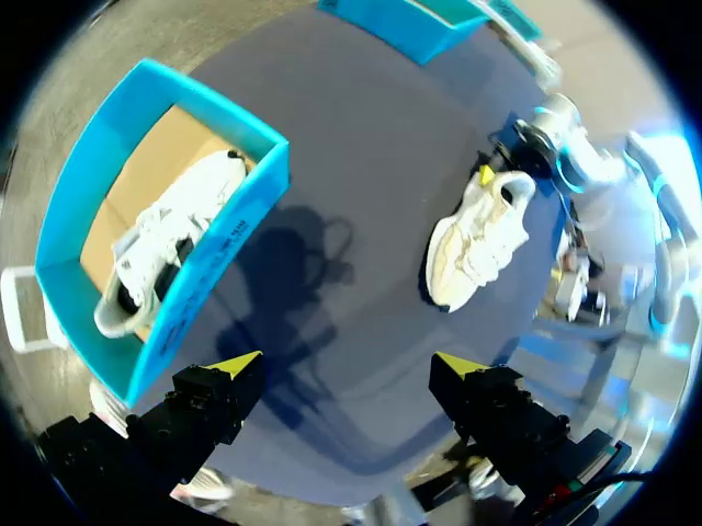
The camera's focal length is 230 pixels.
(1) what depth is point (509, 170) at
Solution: 33.8 centimeters.
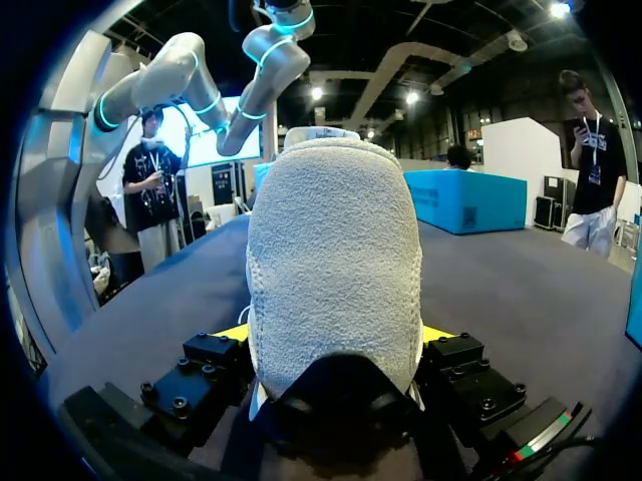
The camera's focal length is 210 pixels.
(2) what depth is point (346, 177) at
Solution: 7.1 centimeters.
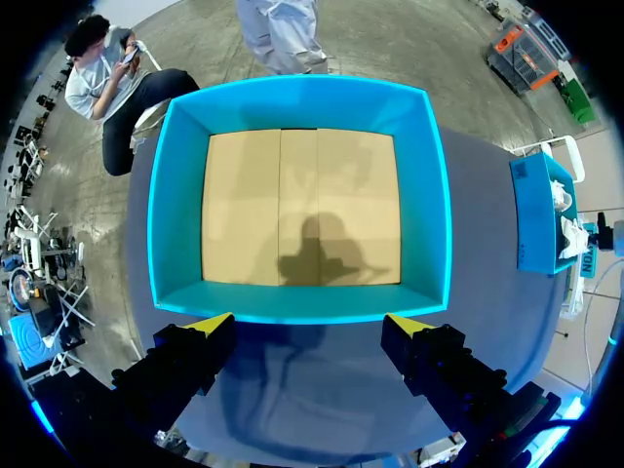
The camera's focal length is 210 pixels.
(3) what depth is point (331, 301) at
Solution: 25.6 centimeters.
